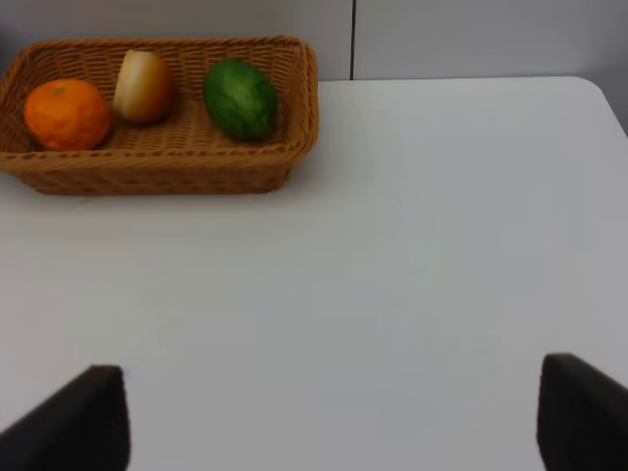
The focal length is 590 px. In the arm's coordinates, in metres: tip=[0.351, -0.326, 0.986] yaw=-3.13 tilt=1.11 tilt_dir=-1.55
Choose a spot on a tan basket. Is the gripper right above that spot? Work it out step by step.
Tan basket: pixel (180, 156)
Where the gripper would land: below the picture
Error right in the picture ≈ -0.117 m
Error up in the picture ≈ 0.318 m
Picture right, in the arm's axes = (cos(yaw), sin(yaw)) = (cos(-3.13), sin(-3.13)) = (-1.000, -0.012)
Picture up, in the arm's axes = (-sin(yaw), cos(yaw)) = (0.012, -1.000)
Move = error right · picture right + error up · picture up = -0.117 · (-1.000, -0.012) + 0.318 · (0.012, -1.000) = (0.121, -0.317) m
Target = tip + move = (0.351, -0.326) + (0.121, -0.317) = (0.472, -0.643) m
Length of the move = √(0.121² + (-0.317)²) = 0.339 m
Lined up (within 0.02 m)? 0.339 ≥ 0.02, so no
